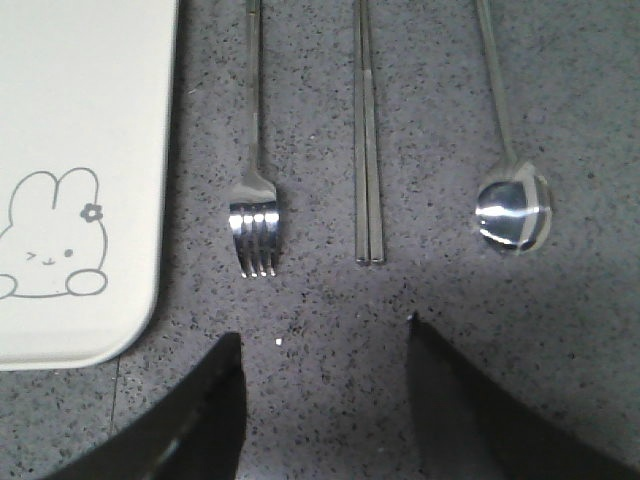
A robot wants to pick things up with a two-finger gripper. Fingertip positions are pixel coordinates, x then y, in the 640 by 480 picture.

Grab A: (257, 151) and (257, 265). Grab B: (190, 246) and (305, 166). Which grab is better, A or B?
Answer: B

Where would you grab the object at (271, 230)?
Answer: [[212, 206], [300, 198]]

